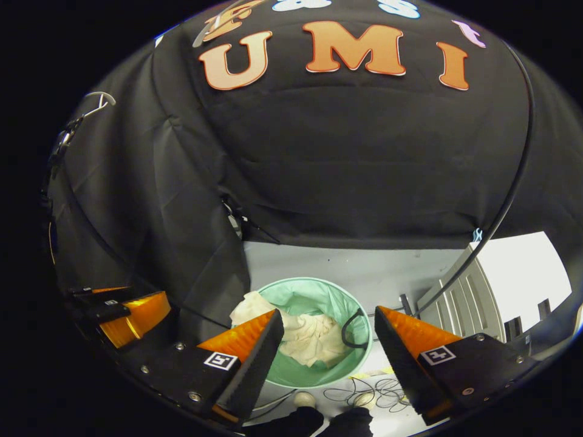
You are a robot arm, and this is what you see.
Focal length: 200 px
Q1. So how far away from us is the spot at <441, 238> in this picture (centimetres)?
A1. 104.5

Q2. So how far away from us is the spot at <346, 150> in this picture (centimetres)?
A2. 77.2

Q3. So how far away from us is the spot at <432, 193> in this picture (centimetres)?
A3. 81.8

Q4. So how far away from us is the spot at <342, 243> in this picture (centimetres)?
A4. 127.0

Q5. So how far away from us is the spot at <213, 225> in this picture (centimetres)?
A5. 107.3

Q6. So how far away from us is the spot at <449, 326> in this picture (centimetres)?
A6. 43.5

